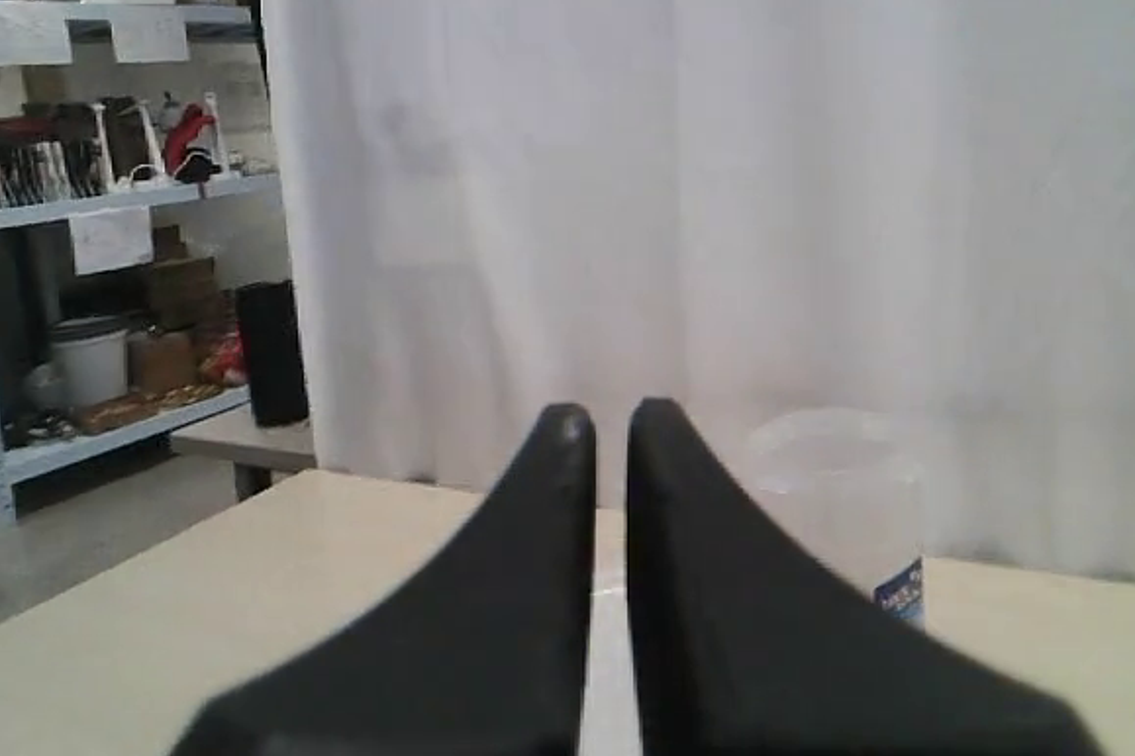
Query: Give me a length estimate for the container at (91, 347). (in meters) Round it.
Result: 0.3 meters.
